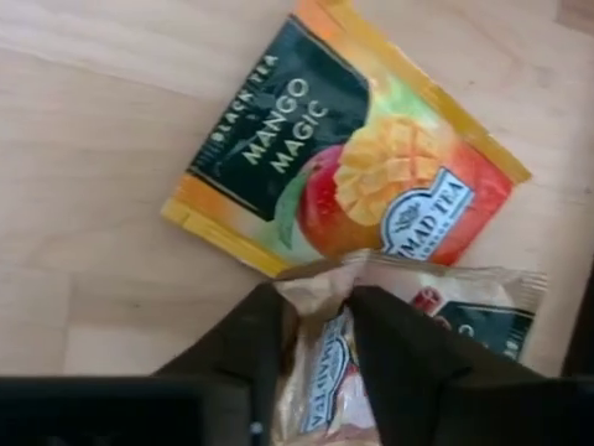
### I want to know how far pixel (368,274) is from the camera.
~3.9 inches

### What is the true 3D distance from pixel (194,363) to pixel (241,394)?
~0.6 inches

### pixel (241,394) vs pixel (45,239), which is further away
Pixel (45,239)

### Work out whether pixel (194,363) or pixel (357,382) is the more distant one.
Pixel (357,382)

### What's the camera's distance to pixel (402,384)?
~2.9 inches

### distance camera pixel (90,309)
~3.1 inches

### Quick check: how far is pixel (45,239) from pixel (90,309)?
~0.7 inches

